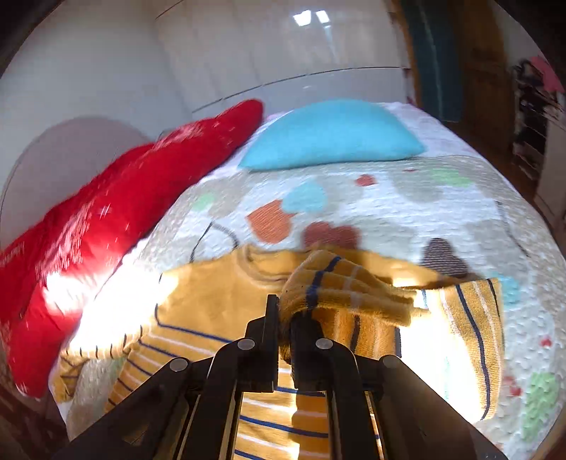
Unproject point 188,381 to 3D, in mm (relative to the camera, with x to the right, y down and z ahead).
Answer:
(-33, 50, 62)

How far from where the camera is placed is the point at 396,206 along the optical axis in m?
0.314

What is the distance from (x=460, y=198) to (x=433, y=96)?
281.1 cm

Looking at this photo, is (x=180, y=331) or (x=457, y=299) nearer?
(x=457, y=299)

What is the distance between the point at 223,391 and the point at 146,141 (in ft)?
6.268

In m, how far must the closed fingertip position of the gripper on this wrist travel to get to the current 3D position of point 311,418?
0.124

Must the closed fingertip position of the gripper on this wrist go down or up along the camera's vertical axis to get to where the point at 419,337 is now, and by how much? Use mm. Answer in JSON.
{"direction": "down", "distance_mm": 54}

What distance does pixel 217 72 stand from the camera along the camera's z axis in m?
1.487

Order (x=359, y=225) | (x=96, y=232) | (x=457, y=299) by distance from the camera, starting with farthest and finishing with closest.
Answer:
(x=96, y=232)
(x=359, y=225)
(x=457, y=299)

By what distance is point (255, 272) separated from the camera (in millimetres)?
291

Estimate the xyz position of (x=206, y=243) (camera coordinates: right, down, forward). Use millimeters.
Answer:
(-140, -1, 398)

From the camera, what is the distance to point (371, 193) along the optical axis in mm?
351

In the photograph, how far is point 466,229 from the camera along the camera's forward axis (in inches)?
9.29

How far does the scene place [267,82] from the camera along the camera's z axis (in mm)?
1523

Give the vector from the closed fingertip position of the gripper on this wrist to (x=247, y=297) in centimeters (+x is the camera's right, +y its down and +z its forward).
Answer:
(-4.1, 3.0, 13.6)

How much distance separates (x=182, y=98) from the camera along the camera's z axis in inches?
66.75

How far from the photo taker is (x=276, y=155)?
18.41 inches

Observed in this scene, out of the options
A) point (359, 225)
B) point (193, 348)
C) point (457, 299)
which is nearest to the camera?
point (457, 299)

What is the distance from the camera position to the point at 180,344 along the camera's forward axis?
0.788ft

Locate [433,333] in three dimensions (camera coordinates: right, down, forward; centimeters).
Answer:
(15.0, 8.7, 16.0)

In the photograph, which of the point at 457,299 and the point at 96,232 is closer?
the point at 457,299

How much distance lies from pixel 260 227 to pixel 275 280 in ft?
0.453

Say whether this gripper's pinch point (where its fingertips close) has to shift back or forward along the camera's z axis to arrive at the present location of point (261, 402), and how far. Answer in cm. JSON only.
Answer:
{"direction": "forward", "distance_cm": 4.0}

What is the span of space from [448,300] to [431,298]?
0.81 inches

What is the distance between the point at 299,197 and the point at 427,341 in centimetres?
32.5

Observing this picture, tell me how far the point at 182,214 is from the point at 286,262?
0.340 m

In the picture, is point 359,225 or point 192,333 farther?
point 359,225
